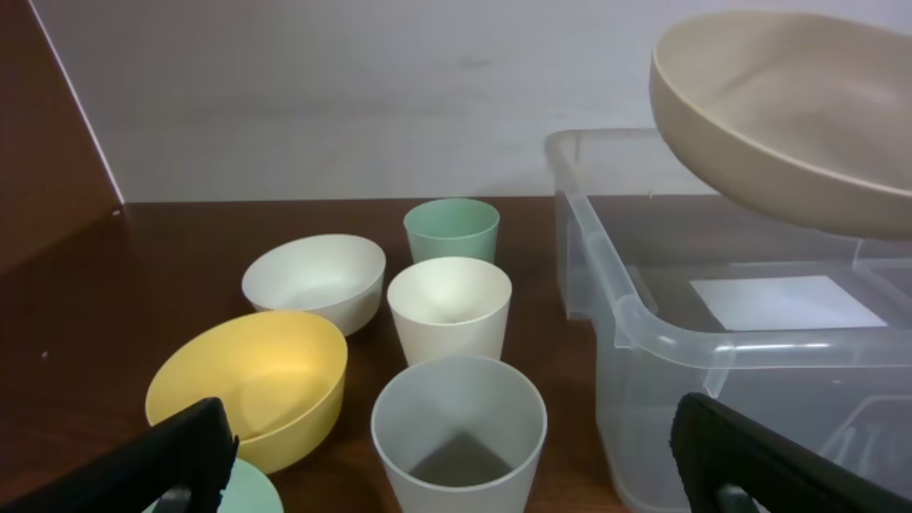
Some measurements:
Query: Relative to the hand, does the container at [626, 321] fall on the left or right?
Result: right
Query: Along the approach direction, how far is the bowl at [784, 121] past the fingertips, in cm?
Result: 24.5
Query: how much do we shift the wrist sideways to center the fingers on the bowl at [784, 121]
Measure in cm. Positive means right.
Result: 21.8
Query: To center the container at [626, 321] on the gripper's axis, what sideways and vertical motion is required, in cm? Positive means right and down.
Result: [7.0, 3.6]
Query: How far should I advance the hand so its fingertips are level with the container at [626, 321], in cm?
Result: 9.1
